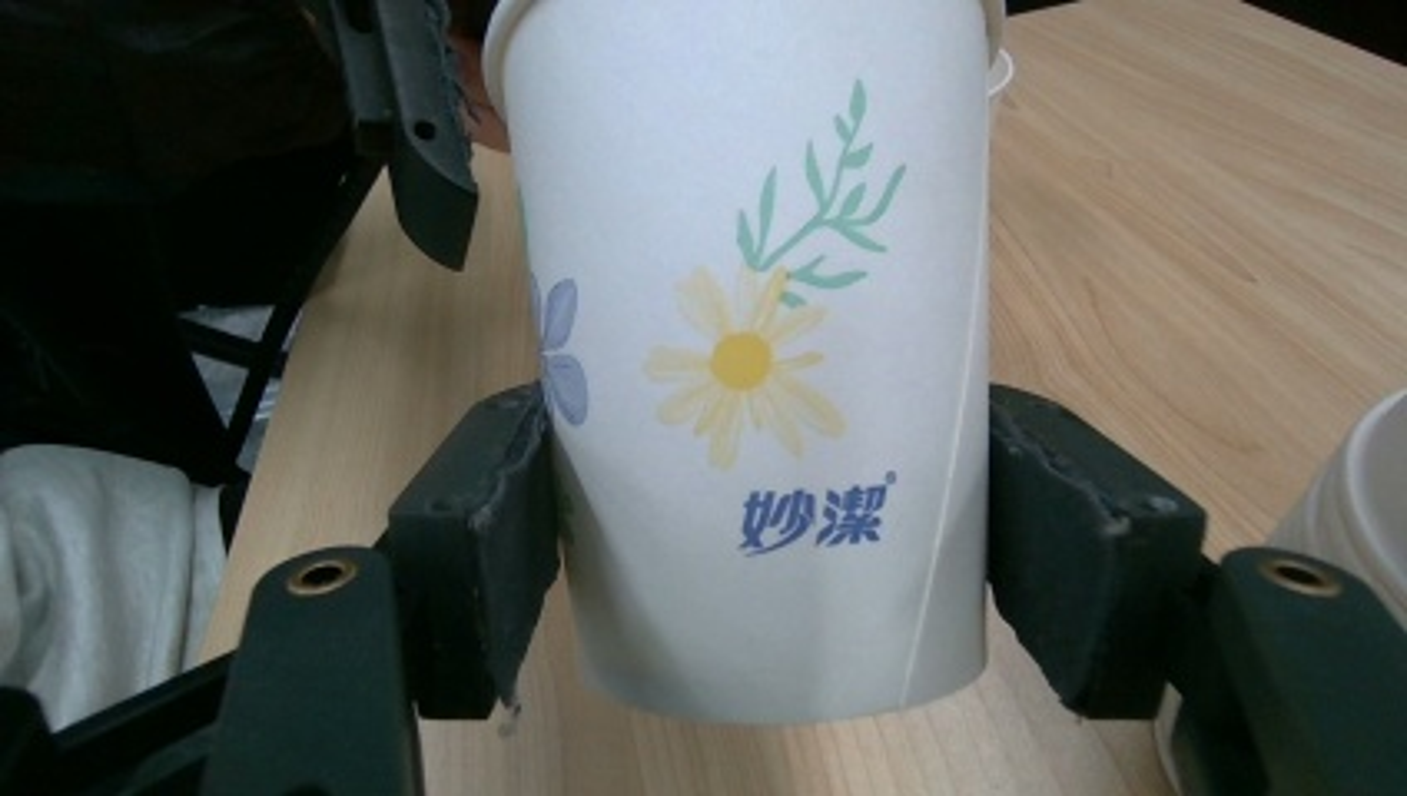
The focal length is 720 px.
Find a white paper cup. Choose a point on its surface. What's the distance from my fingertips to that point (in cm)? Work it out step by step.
Where the fingertips would meet: pixel (759, 439), depth ≈ 11.2 cm
White paper cup: pixel (748, 137), depth ≈ 6.5 cm
Ahead = object depth - fingertip depth = 6.5 - 11.2 = -4.7 cm
Right of the fingertips ≈ -0.5 cm
Down from the fingertips ≈ -3.0 cm
Straight-line distance = sqrt(ahead^2 + right^2 + down^2) = sqrt((-4.7)^2 + (-0.5)^2 + (-3.0)^2) = 5.6 cm
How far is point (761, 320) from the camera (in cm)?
6.8
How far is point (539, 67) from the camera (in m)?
0.070
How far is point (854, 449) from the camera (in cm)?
7.1
